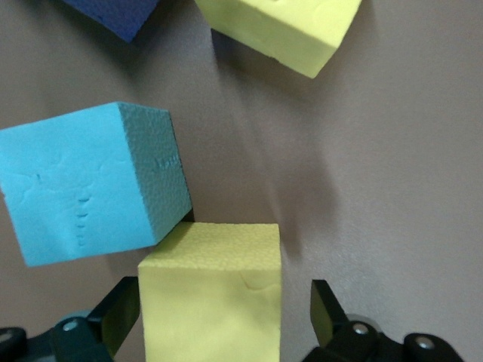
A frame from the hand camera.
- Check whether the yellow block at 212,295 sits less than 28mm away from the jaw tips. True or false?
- False
